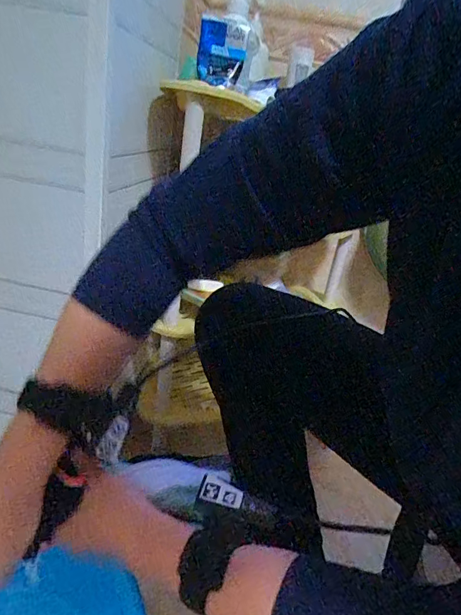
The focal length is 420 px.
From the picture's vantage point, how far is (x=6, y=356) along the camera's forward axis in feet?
2.21

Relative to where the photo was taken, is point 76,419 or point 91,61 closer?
point 76,419

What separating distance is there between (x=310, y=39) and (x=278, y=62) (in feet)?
0.33

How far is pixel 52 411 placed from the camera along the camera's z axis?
1.123 ft

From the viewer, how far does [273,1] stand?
2.449 feet

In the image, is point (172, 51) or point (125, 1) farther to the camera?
point (172, 51)

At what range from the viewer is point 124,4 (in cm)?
50.0

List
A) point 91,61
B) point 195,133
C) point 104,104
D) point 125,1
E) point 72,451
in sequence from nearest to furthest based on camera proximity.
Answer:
point 72,451 → point 125,1 → point 91,61 → point 195,133 → point 104,104

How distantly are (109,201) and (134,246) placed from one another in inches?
11.88

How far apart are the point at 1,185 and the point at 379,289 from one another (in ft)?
2.52

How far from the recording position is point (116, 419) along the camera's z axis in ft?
1.19

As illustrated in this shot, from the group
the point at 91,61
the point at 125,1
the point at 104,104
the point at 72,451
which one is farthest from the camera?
the point at 104,104

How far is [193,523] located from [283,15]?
85.8 centimetres

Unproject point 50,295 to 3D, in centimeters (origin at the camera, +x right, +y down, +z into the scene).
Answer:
(-27.2, -1.8, 64.0)

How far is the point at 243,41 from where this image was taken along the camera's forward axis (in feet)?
2.10

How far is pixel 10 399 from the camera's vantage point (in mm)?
699

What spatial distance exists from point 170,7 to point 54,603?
0.87 meters

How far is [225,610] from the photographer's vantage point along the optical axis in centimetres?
29.9

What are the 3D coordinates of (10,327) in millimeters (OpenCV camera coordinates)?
(-338, 31, 651)

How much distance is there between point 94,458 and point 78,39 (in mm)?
462

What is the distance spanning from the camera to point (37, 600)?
1.813 ft

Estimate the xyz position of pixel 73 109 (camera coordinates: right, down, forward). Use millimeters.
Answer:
(-243, -306, 652)

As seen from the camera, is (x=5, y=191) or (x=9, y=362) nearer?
(x=5, y=191)
